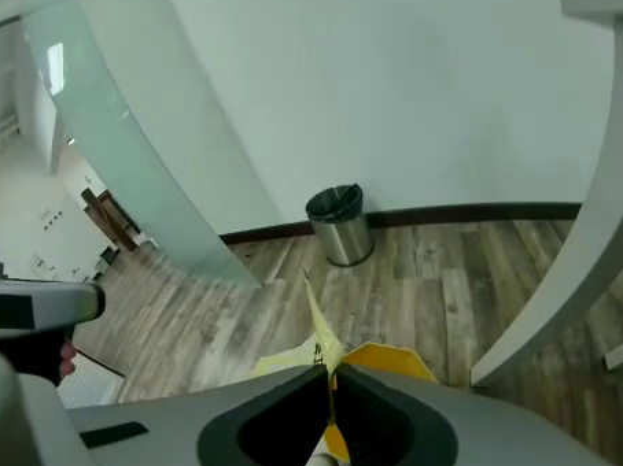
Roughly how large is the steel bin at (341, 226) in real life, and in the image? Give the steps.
Real size ≈ 36.1 cm
Edge pixels: (331, 188), (347, 266)
Size in the image = √((347 - 331)² + (266 - 188)²) = 80 px
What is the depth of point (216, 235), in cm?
77.7
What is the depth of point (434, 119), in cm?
64.0
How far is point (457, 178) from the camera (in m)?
0.781
